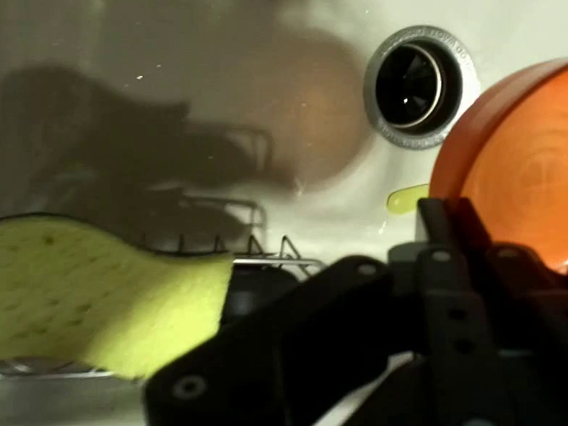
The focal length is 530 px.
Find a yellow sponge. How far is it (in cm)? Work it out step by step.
Position in the image: (99, 303)
Edges: (94, 365), (108, 233)
Size in pixels = sqrt((108 - 94)^2 + (365 - 233)^2) = 133 px
Actual size: about 7.0 cm
Depth = focal length * actual size / size in pixels = 530 * 7.0 / 133 = 27.9 cm
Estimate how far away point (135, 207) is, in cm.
41.7
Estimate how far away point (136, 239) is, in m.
0.421
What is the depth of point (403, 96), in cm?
48.4
